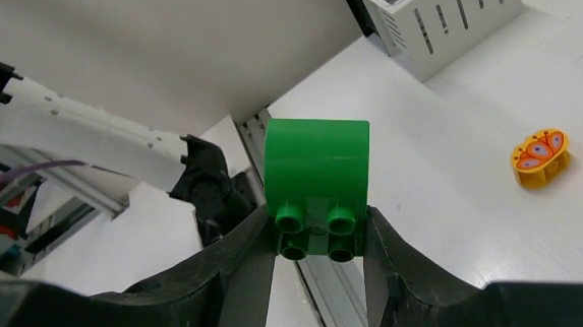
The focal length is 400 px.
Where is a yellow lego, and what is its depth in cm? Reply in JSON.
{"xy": [541, 156], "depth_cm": 40.7}
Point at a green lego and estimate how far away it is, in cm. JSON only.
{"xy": [315, 156], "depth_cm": 11.9}
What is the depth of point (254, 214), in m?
0.129
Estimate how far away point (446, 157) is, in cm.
50.4
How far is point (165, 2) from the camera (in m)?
0.664
